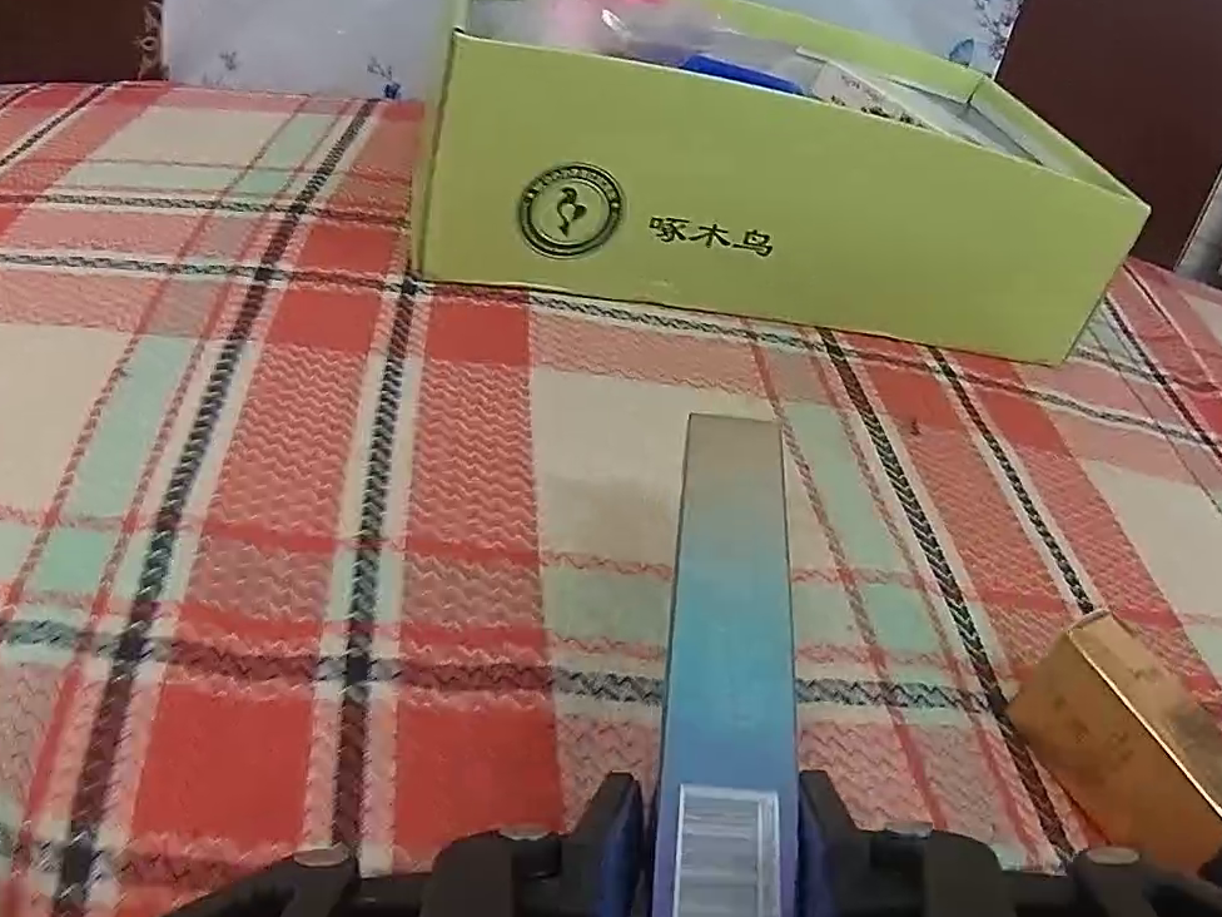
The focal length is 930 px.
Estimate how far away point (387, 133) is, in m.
0.373
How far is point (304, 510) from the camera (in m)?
0.204
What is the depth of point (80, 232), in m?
0.256
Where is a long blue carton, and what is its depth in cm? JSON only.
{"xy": [721, 897], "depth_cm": 10.7}
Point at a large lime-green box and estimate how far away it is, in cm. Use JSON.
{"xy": [576, 173], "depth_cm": 27.1}
